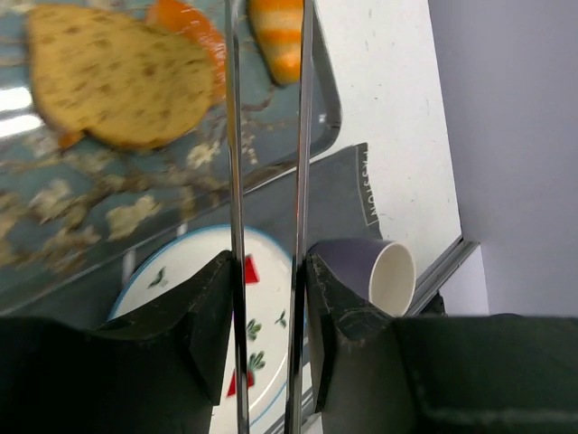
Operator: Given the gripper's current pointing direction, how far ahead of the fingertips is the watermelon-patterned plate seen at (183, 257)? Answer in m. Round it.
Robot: 0.09
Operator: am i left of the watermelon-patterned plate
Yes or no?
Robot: No.
